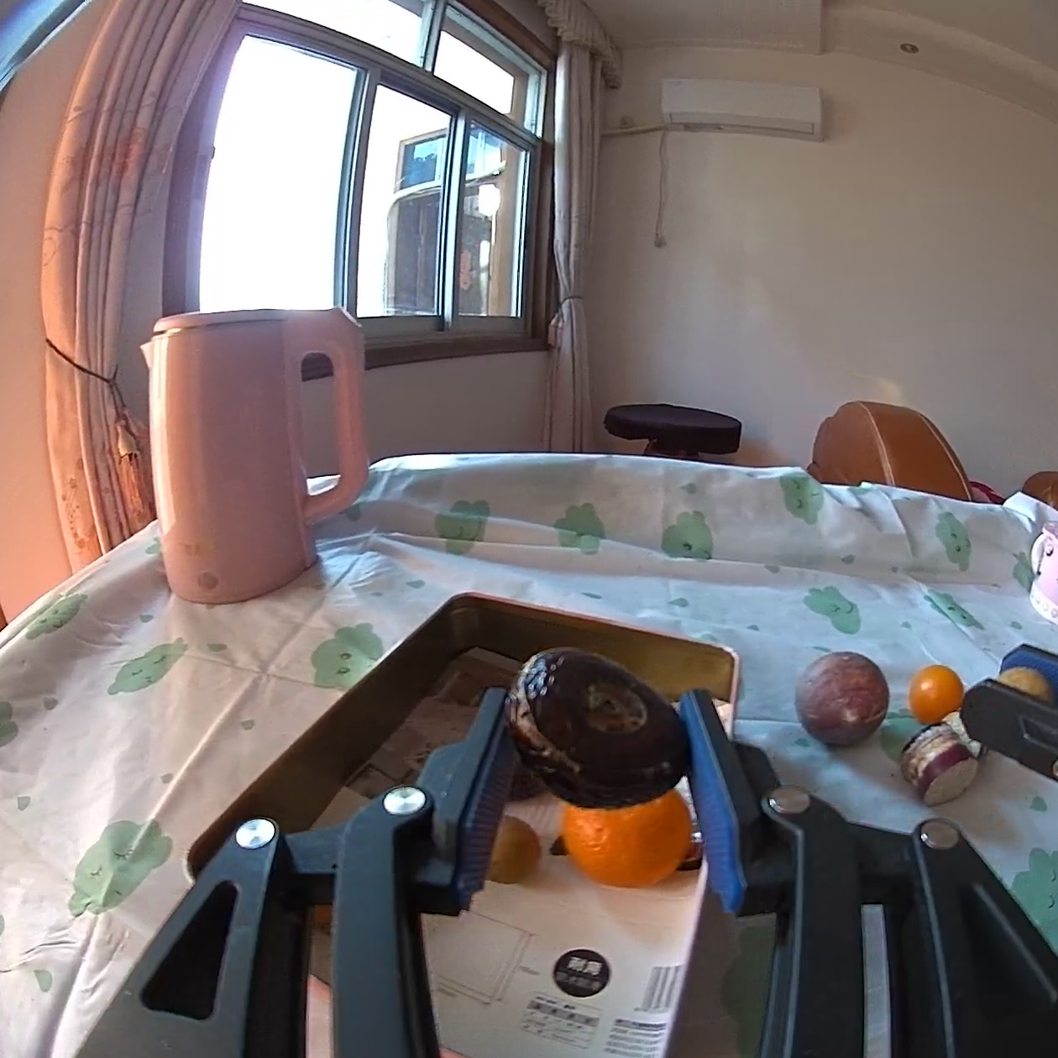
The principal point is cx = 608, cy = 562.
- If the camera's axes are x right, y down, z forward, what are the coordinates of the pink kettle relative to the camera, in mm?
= -261, -50, 302
